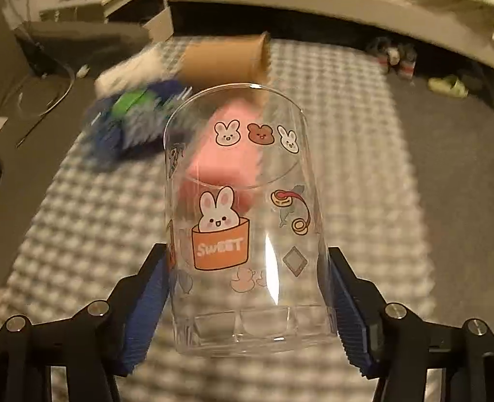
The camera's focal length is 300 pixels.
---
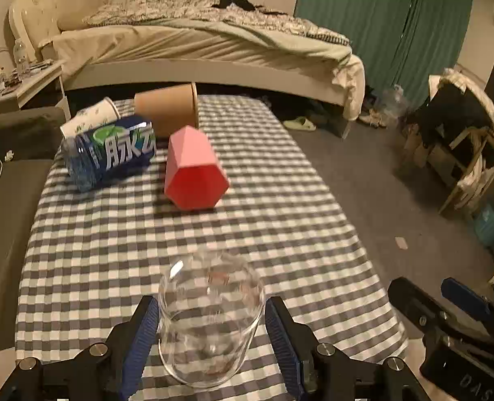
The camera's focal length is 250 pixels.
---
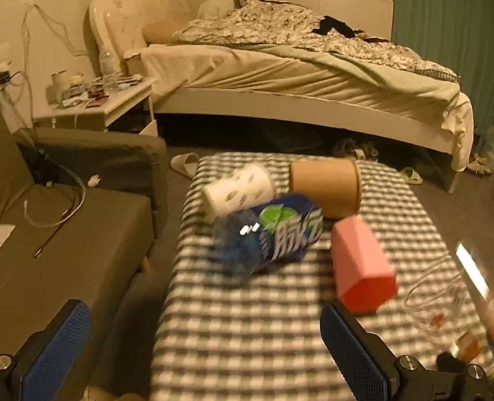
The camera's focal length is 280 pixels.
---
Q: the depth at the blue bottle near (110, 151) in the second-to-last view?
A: 248 millimetres
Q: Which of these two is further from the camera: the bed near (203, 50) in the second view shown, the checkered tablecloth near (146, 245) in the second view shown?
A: The bed
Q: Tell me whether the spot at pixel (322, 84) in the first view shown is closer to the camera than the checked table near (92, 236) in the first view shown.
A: No
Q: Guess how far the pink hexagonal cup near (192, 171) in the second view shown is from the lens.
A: 240 millimetres
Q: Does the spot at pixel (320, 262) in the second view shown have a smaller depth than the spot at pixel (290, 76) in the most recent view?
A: Yes
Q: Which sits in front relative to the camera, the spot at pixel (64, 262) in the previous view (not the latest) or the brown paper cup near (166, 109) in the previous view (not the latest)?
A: The spot at pixel (64, 262) in the previous view (not the latest)
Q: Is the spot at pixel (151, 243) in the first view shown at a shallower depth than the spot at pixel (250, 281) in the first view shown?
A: No
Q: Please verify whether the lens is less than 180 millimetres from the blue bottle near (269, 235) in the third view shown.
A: No
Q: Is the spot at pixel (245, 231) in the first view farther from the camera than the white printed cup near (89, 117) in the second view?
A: No
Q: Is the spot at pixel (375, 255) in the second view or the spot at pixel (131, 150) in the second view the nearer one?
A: The spot at pixel (131, 150) in the second view
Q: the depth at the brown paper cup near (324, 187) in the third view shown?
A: 338 millimetres
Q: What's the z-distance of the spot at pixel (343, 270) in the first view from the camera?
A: 101 millimetres
